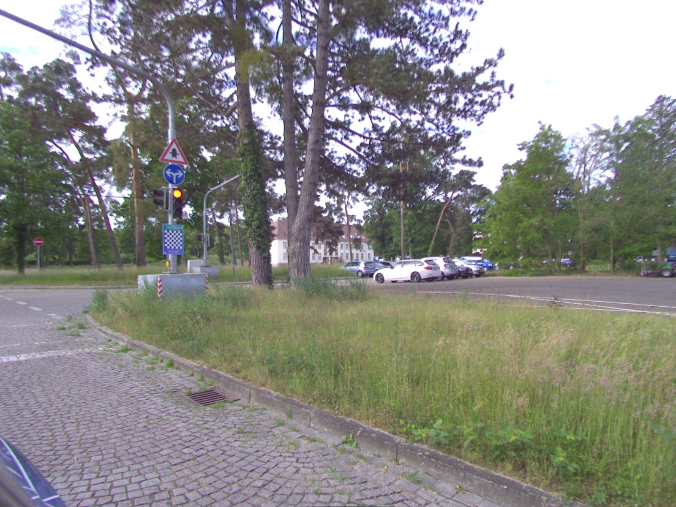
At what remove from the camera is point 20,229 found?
112 feet

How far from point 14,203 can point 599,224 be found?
40.4m

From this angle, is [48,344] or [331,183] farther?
[331,183]

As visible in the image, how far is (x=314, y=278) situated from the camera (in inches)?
507

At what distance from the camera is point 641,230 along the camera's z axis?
81.0 ft

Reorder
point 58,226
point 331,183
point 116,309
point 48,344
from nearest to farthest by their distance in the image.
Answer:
1. point 48,344
2. point 116,309
3. point 331,183
4. point 58,226

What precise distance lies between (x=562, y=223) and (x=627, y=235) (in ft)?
13.6

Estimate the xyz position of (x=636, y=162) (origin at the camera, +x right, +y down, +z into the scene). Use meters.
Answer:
(20.20, -6.01, 27.93)

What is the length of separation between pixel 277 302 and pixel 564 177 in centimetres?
2340

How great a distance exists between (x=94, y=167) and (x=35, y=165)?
407cm

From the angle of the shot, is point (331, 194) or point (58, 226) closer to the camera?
point (331, 194)

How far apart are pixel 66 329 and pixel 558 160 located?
30.1 meters

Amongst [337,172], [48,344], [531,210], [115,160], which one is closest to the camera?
[48,344]

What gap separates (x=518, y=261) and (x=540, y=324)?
24532mm

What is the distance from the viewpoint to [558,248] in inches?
1106

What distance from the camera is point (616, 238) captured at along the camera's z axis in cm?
2601

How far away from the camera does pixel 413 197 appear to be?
61.5 ft

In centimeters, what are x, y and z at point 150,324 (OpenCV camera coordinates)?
(-372, 138, 852)

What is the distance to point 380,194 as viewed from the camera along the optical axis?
62.1ft

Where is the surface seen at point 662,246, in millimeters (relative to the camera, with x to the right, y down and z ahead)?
(19533, -413, 24789)

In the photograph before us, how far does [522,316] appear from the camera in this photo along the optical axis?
7.07 m

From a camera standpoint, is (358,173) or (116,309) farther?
(358,173)

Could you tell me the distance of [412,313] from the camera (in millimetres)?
8865
